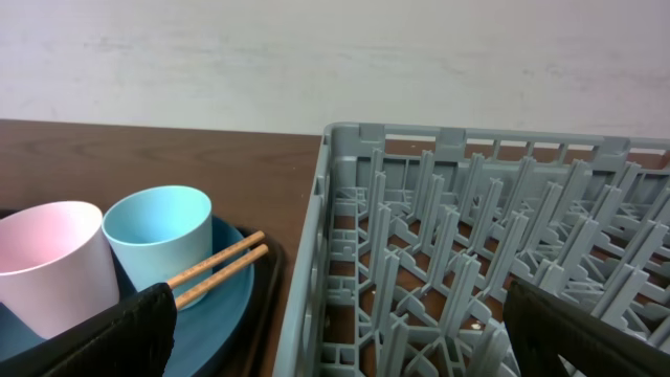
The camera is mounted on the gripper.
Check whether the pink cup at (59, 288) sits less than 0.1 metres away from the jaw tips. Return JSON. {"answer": false}
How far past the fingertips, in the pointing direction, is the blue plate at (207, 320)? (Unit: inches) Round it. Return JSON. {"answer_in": 5}
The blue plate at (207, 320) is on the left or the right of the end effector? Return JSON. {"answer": "left"}
